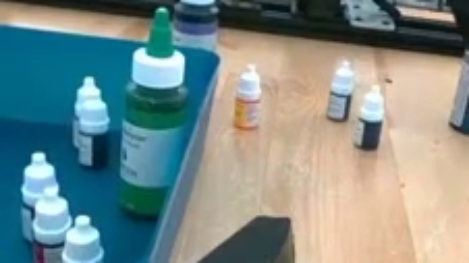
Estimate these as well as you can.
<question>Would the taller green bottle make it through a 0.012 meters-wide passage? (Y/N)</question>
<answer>N.</answer>
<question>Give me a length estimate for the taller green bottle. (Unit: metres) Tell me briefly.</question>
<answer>Approximately 0.113 meters.</answer>
